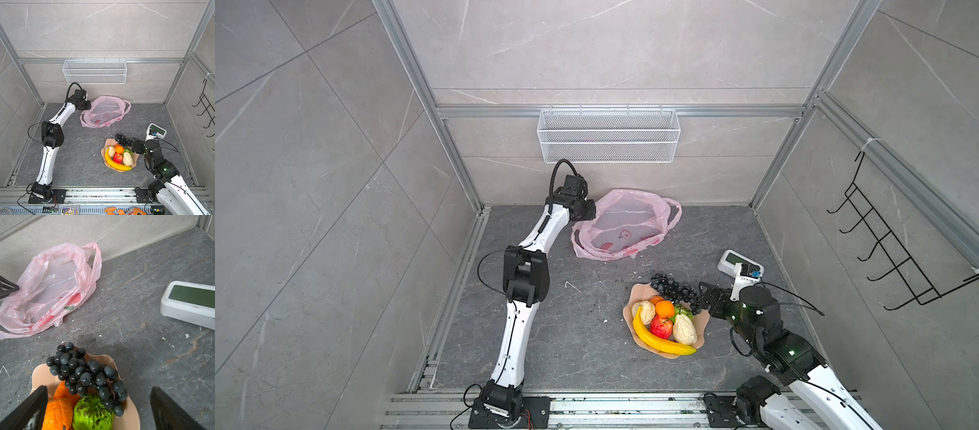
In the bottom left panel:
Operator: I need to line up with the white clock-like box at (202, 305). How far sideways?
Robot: 21.2 centimetres right
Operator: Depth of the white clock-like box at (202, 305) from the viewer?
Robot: 24.3 centimetres
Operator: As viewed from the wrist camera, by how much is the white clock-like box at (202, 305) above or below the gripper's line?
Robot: 0.8 centimetres up
